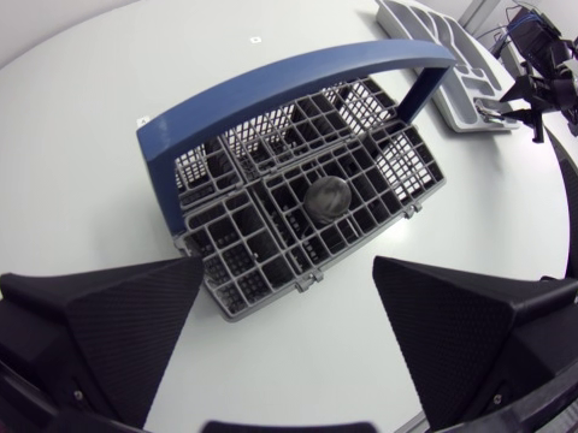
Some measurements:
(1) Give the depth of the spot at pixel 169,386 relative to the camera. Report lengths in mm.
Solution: 227 mm
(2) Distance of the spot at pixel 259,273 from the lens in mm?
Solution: 164 mm
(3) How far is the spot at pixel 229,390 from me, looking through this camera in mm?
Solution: 239 mm
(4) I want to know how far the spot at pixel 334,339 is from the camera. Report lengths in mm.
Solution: 275 mm
